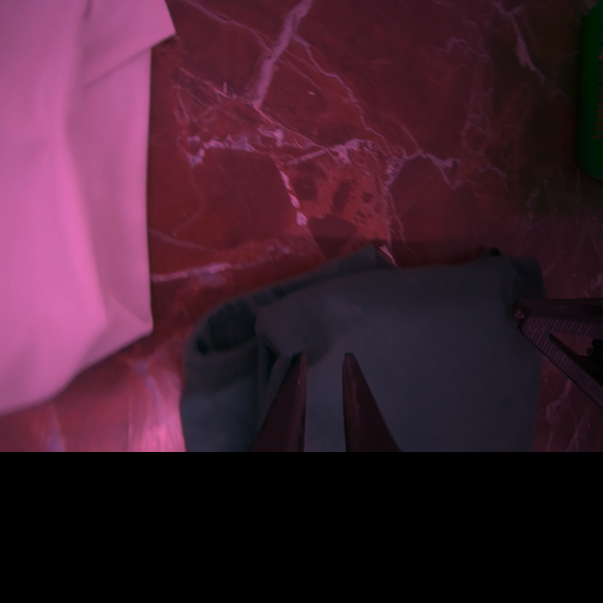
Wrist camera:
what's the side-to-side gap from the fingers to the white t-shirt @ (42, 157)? 77 millimeters left
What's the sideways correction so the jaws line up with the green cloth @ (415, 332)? 50 millimeters right
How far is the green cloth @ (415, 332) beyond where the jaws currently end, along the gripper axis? 35 millimeters
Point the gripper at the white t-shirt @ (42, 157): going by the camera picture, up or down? Up
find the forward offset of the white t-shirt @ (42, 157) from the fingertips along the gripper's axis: 9 millimeters
